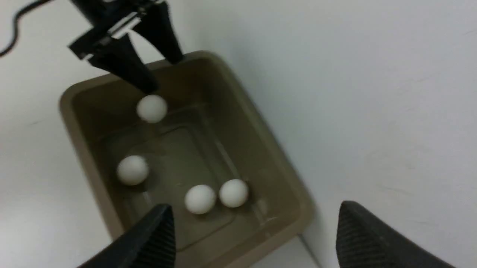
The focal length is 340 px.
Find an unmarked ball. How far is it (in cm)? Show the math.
Pixel: (133, 168)
Opposite edges: (118, 176), (147, 164)
Apparent size = √((147 − 118)² + (176 − 164)²) = 31 px
Actual size ≈ 4.2 cm
Distance from the camera = focal length × actual size ÷ apparent size = 340 × 4.2 ÷ 31 = 46.1 cm
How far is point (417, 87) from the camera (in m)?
0.284
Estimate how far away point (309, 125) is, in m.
0.421
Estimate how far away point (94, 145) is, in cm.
45.1
